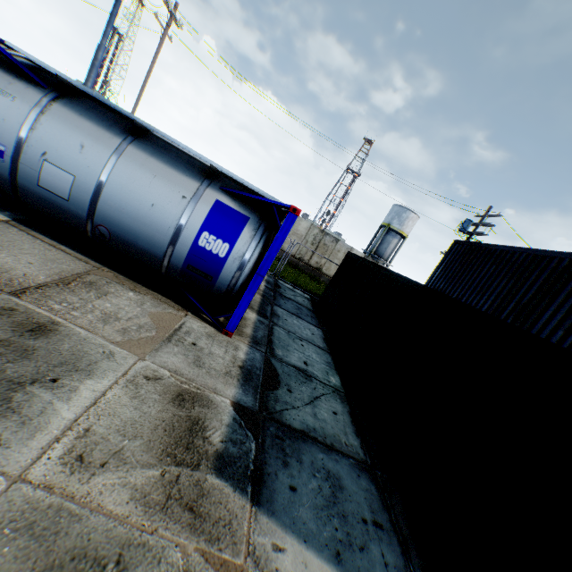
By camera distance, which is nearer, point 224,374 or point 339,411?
point 224,374

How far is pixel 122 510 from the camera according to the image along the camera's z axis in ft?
7.68

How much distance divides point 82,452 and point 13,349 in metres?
1.53

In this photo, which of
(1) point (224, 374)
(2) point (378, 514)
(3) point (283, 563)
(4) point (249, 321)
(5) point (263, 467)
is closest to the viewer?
(3) point (283, 563)

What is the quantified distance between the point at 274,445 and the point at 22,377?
118 inches

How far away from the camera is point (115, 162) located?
212 inches

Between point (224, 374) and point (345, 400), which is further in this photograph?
point (345, 400)

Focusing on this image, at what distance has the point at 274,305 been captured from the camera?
10102 millimetres

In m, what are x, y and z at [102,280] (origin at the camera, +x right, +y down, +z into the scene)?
(-3.53, -0.11, 5.49)

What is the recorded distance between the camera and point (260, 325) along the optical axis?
762cm

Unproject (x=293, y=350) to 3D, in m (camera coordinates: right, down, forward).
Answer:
(0.19, 1.64, 7.25)

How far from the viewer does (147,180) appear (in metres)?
5.45

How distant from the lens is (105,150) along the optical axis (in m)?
5.35

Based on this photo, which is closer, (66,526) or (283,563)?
(66,526)

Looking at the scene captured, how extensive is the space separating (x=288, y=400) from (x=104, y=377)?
291 cm

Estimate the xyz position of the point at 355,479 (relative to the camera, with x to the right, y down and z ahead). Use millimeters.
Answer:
(1000, 2793, 4129)

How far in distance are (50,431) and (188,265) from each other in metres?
3.66

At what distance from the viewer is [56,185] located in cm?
541

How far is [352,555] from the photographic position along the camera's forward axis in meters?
3.04

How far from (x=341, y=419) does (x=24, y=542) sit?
4.59 metres

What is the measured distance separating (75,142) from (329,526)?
7.21 metres

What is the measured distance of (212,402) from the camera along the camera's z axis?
4.03 meters

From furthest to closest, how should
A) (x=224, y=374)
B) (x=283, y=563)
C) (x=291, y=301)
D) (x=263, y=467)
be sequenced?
(x=291, y=301) → (x=224, y=374) → (x=263, y=467) → (x=283, y=563)
